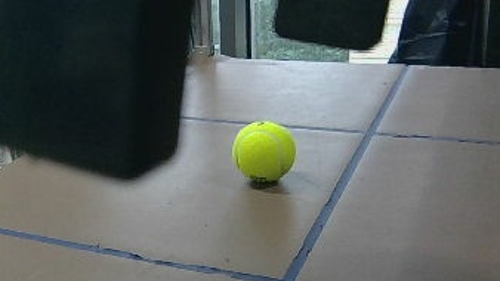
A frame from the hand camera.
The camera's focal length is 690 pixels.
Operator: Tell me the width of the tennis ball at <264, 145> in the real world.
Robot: 0.066 metres
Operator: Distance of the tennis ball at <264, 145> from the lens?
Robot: 0.728 metres
